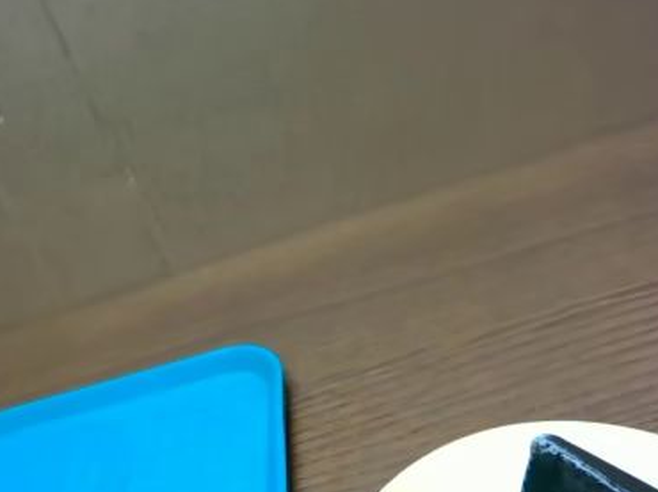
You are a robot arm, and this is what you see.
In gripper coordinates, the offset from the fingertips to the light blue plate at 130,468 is 8 cm to the left, 22 cm down and 22 cm forward.
